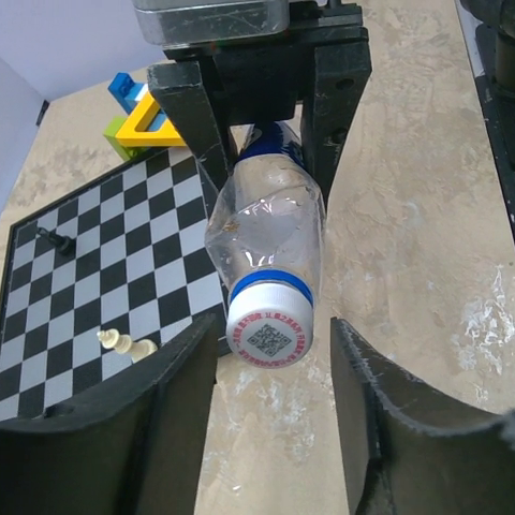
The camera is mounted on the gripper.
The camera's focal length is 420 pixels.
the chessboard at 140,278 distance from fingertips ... 13.4 in.
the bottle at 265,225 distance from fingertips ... 1.7 in.
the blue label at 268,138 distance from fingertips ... 4.5 in.
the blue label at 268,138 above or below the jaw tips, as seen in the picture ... Above.
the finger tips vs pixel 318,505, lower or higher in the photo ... Higher.
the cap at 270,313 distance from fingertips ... 0.7 in.
